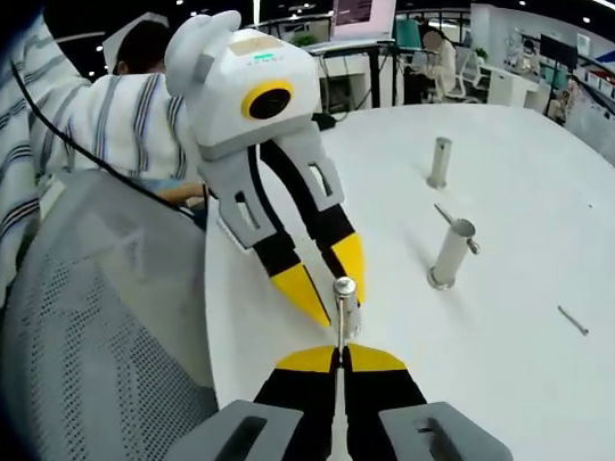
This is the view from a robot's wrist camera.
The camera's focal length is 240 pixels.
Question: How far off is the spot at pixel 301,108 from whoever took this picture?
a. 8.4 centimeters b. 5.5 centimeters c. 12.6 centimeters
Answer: c

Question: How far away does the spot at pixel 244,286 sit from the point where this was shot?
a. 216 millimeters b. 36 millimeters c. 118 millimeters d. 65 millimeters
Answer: a

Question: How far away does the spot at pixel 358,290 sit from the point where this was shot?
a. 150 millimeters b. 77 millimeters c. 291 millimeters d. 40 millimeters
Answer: a

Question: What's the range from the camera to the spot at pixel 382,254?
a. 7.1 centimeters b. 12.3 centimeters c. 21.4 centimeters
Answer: c

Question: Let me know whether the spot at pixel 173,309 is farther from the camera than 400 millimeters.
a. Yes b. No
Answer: b

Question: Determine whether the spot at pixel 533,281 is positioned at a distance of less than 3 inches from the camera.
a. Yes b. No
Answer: b

